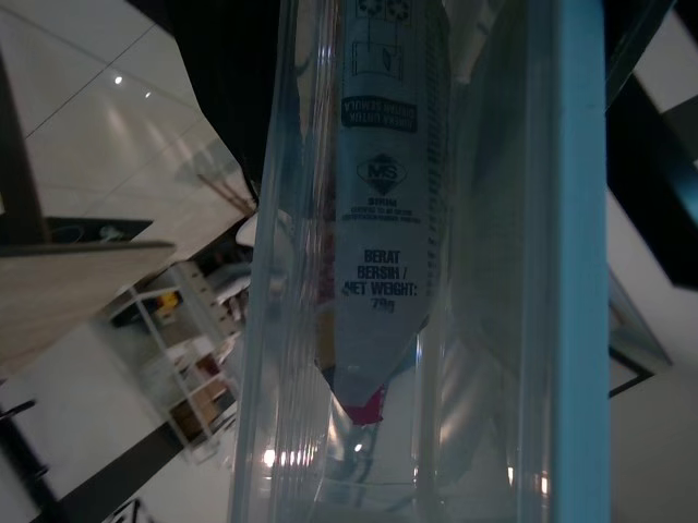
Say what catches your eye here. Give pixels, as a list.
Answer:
- packet (382,206)

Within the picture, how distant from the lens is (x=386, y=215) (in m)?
0.075

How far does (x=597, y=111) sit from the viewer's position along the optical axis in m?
0.062

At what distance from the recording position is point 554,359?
2.92 inches

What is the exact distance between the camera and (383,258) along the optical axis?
0.076m

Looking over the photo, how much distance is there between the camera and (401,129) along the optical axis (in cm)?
7.6

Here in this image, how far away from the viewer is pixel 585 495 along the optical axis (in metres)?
0.070
